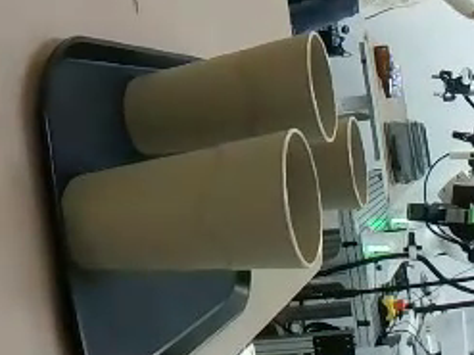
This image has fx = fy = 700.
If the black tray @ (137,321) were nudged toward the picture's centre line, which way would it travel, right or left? Right
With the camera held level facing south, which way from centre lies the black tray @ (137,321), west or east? East
